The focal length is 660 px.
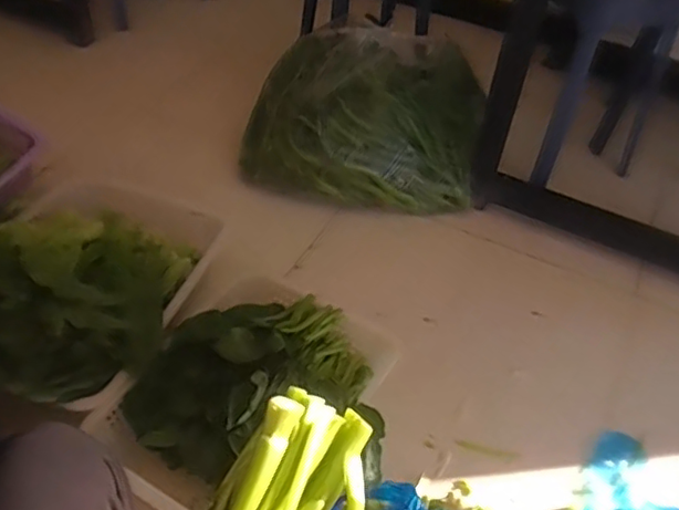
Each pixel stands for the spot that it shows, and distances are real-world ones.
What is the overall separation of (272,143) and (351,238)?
0.780ft

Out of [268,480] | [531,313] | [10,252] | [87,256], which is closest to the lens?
[268,480]

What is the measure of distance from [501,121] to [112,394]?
0.834 m

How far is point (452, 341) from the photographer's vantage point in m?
1.099

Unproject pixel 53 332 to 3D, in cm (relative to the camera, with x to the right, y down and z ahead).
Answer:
(-37.3, 10.1, 86.0)

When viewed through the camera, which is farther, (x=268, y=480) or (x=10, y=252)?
(x=10, y=252)

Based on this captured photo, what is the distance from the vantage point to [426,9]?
4.973 ft

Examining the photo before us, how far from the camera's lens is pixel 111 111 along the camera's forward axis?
1501 mm

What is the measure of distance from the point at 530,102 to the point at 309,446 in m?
1.061

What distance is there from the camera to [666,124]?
1.599 meters

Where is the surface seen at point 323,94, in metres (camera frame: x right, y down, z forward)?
(-0.029, -0.292, 1.195)

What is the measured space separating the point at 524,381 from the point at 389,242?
0.366m

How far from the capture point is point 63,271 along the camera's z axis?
95.2 cm

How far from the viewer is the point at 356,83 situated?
121.2 cm

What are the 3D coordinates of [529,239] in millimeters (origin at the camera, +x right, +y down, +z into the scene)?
(377, -31, 1305)

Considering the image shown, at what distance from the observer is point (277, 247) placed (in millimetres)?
1230

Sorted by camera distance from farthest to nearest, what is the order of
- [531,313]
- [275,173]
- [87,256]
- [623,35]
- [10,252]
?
[623,35] > [275,173] > [531,313] > [87,256] > [10,252]

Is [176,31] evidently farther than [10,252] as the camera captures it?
Yes

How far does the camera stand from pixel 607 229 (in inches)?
52.85

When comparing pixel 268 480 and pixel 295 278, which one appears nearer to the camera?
pixel 268 480

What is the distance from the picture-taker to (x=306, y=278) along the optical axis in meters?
1.186

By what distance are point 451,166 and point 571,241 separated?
0.284 meters

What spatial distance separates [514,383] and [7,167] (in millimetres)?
874
